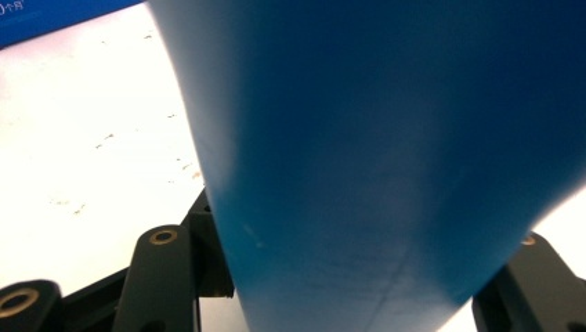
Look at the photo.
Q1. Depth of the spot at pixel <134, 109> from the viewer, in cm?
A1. 23.2 centimeters.

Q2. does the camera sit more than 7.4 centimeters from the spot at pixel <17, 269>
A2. Yes.

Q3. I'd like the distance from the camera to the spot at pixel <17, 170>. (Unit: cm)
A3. 19.1 centimeters.

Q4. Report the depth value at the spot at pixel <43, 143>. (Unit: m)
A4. 0.207 meters.

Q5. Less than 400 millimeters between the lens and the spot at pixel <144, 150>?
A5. Yes.

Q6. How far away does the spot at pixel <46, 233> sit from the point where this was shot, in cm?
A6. 16.4 centimeters.

